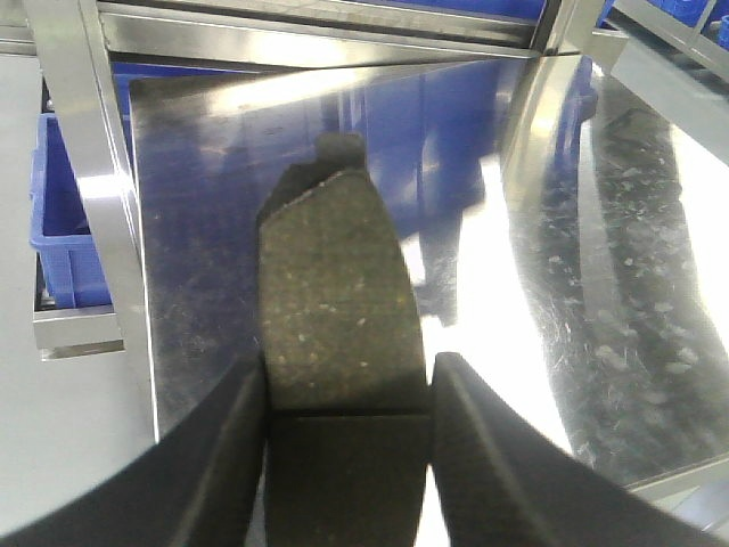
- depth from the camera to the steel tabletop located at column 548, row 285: 47 centimeters
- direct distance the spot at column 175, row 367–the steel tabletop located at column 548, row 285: 30 centimeters
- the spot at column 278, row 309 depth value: 11 centimeters
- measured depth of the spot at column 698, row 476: 37 centimeters
